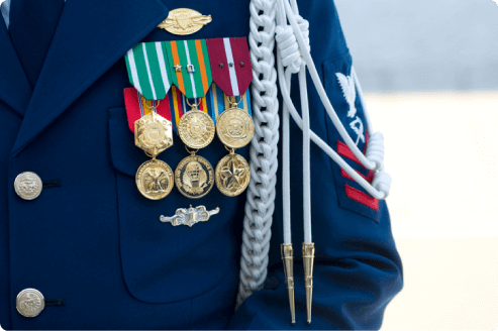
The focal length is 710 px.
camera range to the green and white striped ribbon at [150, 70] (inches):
23
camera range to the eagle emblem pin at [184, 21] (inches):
24
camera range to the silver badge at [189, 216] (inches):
25
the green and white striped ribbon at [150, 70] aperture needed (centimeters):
4
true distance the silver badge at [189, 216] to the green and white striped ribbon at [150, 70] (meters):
0.13
